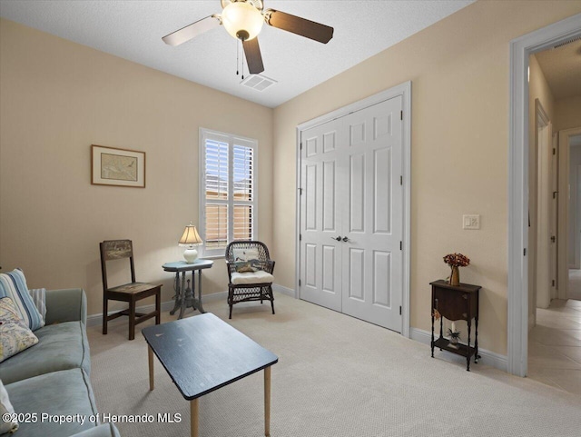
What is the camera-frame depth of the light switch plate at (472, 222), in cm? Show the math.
Opposite edges: (462, 221), (480, 221)
Actual size across the view ~ 16.0 cm
Apparent size = 480 - 462 = 18 px
Focal length ~ 280 px
Depth = focal length * actual size / apparent size = 280 * 16.0 / 18 = 248.9 cm
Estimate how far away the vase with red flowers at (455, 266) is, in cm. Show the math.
Opposite edges: (455, 252), (455, 285)
Actual size across the view ~ 28.5 cm
Apparent size = 285 - 252 = 33 px
Depth = focal length * actual size / apparent size = 280 * 28.5 / 33 = 241.8 cm
